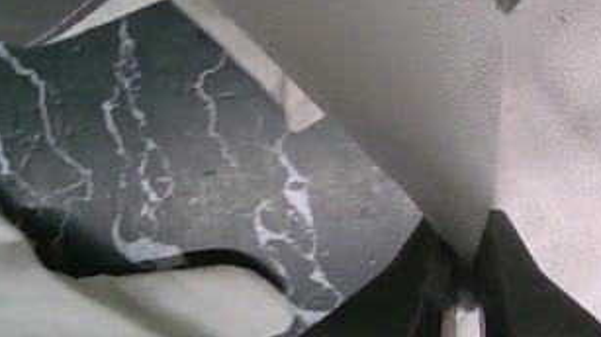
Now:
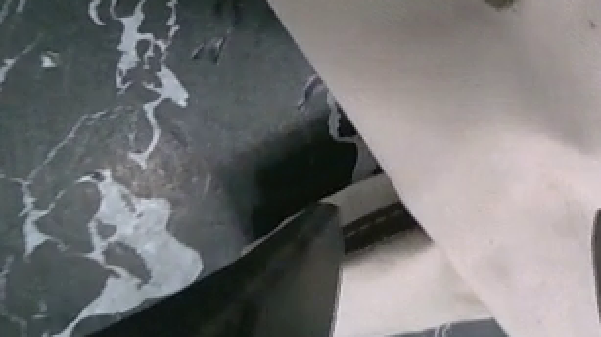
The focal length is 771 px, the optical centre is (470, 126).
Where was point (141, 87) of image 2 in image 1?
out of view
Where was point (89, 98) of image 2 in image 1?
out of view
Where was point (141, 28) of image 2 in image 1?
out of view
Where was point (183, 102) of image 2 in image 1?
out of view
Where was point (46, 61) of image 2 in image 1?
out of view
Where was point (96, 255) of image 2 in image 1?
out of view
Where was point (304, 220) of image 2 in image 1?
on the gripper
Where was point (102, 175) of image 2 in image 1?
out of view
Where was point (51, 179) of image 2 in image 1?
out of view
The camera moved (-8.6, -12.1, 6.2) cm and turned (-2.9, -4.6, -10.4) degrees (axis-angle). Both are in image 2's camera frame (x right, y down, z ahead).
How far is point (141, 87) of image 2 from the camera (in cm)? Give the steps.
In image 1: out of view, so can't triangulate
Estimated depth ≈ 16.7 cm
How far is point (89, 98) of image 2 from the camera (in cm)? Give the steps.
In image 1: out of view, so can't triangulate
Estimated depth ≈ 16.6 cm
